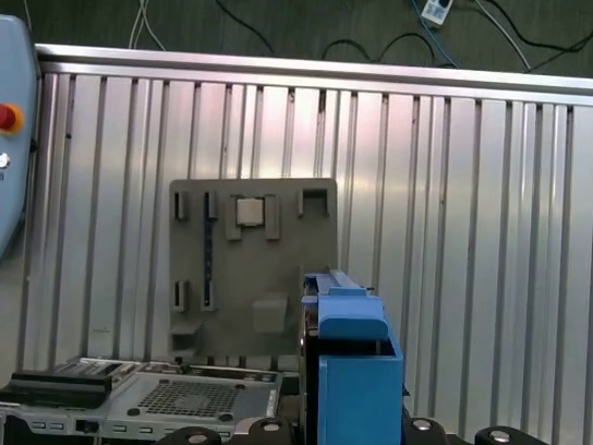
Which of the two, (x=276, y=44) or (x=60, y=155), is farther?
(x=276, y=44)

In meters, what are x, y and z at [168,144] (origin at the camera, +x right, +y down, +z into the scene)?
(-0.162, -0.099, 0.556)

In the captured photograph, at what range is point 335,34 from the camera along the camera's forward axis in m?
1.41

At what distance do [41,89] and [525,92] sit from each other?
62.2 centimetres

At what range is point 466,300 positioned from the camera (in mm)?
538

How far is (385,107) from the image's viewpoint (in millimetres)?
555

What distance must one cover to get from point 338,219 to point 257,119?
164mm

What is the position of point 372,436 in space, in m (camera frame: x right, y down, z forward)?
(0.019, 0.054, 0.107)

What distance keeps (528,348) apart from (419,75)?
37.3cm

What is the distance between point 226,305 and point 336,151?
9.37 inches

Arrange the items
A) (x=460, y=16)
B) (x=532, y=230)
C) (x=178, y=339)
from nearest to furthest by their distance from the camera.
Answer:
(x=178, y=339) < (x=532, y=230) < (x=460, y=16)

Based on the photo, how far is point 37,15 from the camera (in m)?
1.46

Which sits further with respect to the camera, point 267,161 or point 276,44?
point 276,44

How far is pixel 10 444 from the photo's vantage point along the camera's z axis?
1.256ft

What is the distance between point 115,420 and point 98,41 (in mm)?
1412

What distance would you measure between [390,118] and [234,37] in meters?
1.04

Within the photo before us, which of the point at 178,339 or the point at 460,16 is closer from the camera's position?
the point at 178,339

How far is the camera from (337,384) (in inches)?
4.28

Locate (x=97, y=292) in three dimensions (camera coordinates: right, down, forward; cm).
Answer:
(-24.9, 8.8, 54.7)

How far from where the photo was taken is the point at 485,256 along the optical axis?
538mm

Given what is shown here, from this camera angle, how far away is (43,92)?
56.3 cm

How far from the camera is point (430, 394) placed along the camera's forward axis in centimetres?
53.1

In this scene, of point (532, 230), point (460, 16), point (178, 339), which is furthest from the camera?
point (460, 16)
